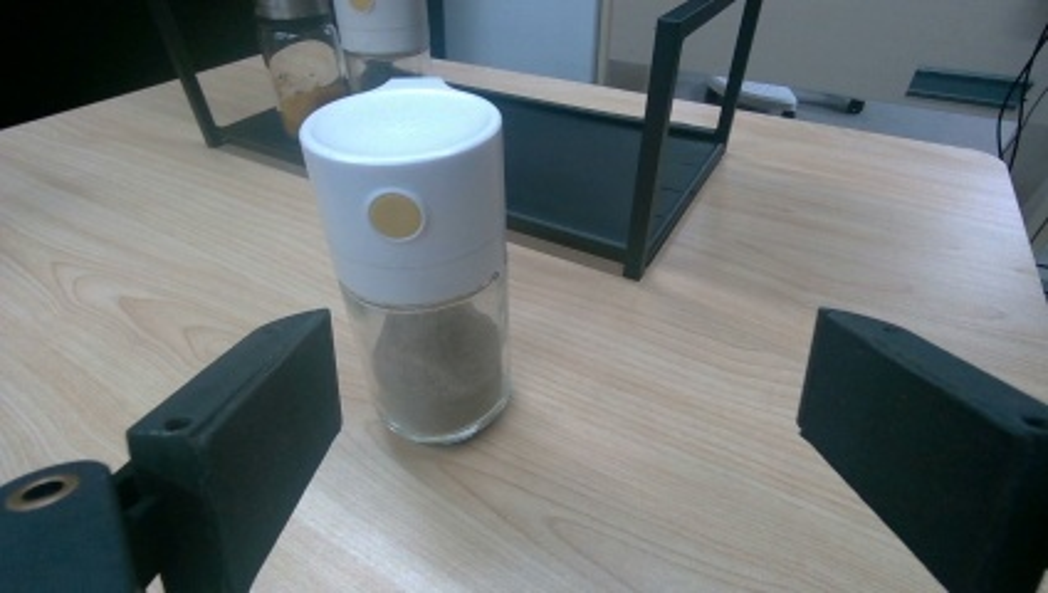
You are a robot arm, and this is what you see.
the shaker measured width: 5.7 centimeters
the shaker overall length: 13.9 centimeters
